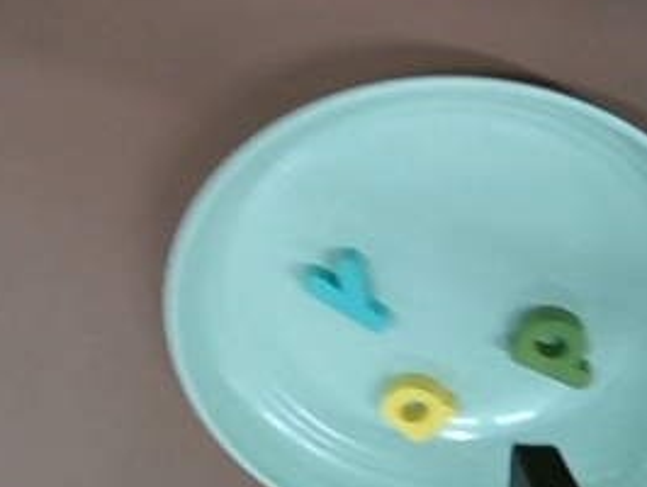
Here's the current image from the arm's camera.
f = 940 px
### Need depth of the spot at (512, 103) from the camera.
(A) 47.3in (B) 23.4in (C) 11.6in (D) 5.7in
(C)

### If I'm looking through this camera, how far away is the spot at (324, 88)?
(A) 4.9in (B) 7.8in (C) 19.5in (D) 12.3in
(D)

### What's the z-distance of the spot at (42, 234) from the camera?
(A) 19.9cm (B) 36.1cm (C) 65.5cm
(B)

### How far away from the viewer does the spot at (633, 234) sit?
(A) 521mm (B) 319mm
(B)

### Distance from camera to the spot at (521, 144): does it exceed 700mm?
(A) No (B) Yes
(A)

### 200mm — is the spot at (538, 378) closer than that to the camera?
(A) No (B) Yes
(A)

